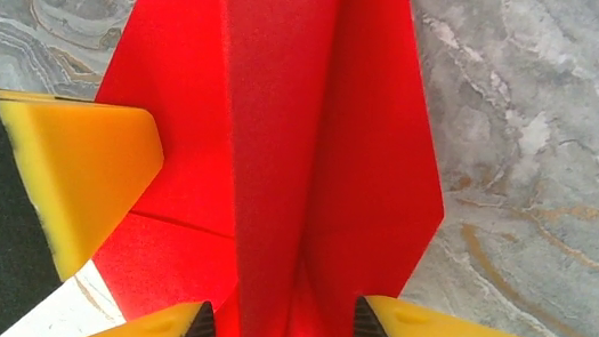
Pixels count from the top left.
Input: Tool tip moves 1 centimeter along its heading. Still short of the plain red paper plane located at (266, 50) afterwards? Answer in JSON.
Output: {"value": true}
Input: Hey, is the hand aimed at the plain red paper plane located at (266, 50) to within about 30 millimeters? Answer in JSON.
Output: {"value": false}
